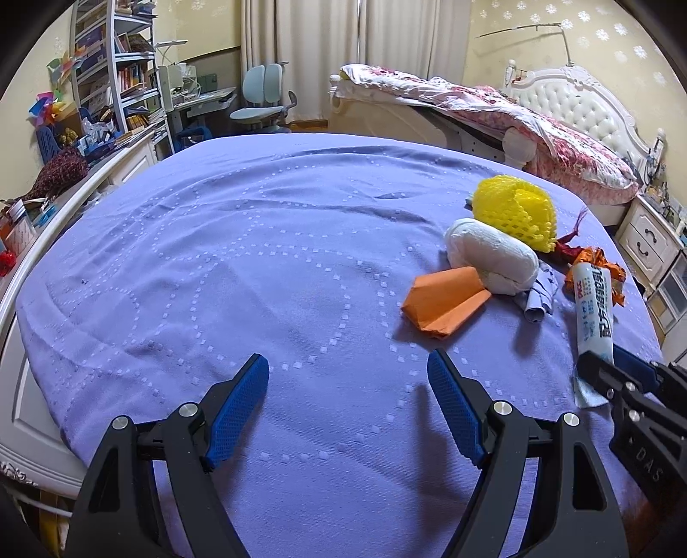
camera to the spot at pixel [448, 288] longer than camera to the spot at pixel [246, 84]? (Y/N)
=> N
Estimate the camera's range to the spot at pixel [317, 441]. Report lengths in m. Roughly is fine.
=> 0.10 m
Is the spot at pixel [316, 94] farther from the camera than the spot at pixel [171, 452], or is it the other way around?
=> the spot at pixel [316, 94]
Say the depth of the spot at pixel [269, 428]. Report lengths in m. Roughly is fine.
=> 0.10 m
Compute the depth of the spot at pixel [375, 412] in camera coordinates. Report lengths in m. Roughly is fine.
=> 0.11 m
